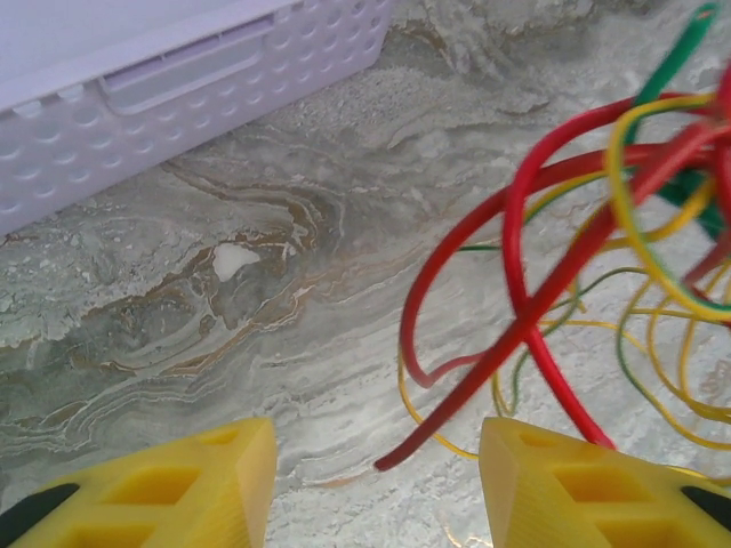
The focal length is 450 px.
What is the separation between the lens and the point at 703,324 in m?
0.252

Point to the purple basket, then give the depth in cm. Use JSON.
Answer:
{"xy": [173, 103], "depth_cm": 19.2}

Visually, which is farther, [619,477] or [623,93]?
[623,93]

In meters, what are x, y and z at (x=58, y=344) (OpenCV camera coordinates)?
(-0.134, 0.030, 0.190)

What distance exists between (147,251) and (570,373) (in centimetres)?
21.7

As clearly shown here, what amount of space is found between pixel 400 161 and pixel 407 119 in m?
0.031

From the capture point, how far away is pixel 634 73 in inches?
12.55

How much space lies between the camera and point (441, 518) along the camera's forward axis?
193 millimetres

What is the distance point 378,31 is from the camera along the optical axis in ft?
0.806

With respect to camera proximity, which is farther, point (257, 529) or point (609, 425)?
point (609, 425)

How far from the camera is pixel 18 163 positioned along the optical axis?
0.168 metres

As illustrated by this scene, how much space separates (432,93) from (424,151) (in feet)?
0.148

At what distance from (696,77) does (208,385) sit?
393mm

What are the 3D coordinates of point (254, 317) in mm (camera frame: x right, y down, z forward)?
(-55, 20, 209)

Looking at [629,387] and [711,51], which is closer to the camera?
[629,387]

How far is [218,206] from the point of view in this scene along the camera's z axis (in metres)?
0.226

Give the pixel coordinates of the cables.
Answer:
[571, 262]

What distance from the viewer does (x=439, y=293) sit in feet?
0.754

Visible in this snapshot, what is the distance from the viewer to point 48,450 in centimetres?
17.6
